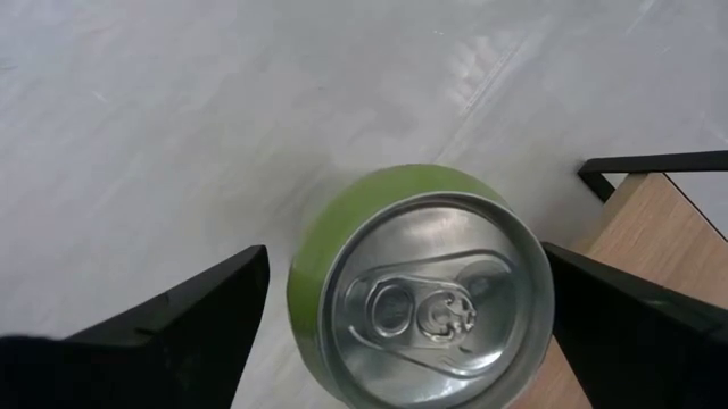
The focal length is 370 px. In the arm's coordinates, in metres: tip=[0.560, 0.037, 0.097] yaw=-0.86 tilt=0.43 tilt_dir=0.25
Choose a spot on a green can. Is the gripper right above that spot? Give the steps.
Green can: at (421, 301)
Going straight down, the gripper lands at: (399, 268)
Offset right in the picture ≈ -0.003 m
Offset up in the picture ≈ -0.003 m
Picture right, in the arm's axes = (cos(yaw), sin(yaw)) = (cos(-0.86), sin(-0.86)) = (0.652, -0.758)
Picture up, in the arm's axes = (-sin(yaw), cos(yaw)) = (0.758, 0.652)
Move = offset right × picture right + offset up × picture up = -0.003 × (0.652, -0.758) + (-0.003) × (0.758, 0.652) = (-0.004, 0.000) m
Goal = tip + move = (0.560, 0.037) + (-0.004, 0.000) = (0.556, 0.037) m
Distance to move = √((-0.004)² + 0.000²) = 0.004 m
Lined up (within 0.02 m)? 0.004 < 0.02, so yes
